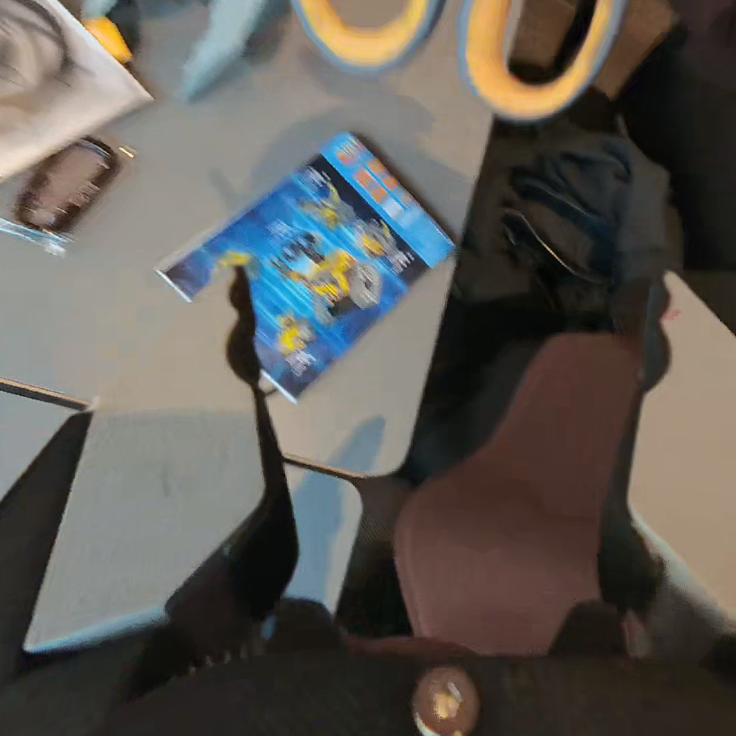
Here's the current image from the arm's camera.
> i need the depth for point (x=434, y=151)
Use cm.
47.1 cm.
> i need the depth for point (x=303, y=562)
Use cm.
46.6 cm.
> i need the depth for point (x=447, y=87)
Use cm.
48.8 cm.
